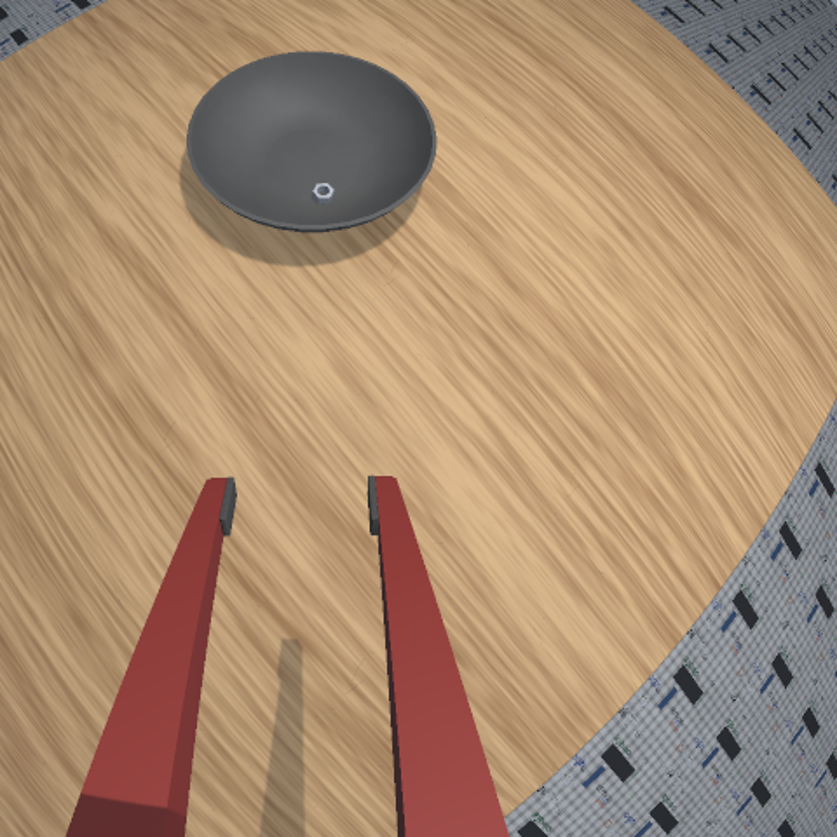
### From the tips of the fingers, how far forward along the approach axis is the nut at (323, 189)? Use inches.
Around 10.9 in to go.

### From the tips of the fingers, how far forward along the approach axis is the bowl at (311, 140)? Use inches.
Around 12.5 in to go.

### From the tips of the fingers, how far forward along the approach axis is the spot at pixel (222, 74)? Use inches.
Around 15.1 in to go.

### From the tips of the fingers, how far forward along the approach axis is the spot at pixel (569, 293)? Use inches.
Around 9.2 in to go.

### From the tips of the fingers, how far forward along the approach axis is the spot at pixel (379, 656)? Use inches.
Around 1.9 in to go.

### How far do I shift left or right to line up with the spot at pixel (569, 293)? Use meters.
For the spot at pixel (569, 293): 0.178 m to the right.

